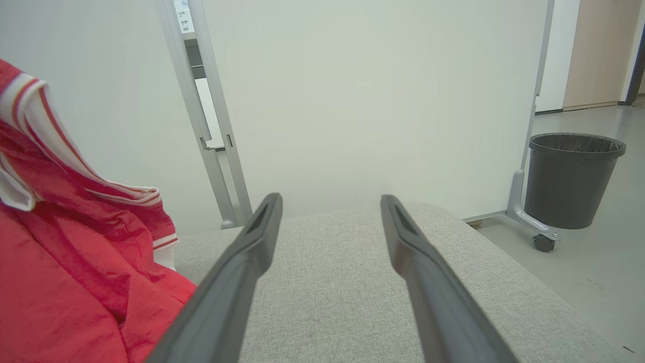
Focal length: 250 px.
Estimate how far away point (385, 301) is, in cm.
27.8
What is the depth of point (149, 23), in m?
0.581
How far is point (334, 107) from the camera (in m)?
0.703
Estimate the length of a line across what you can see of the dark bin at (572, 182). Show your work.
Real size: about 36.3 cm
Endpoints: (566, 228), (579, 133)
Apparent size = sqrt((579 - 566)^2 + (228 - 133)^2) = 96 px
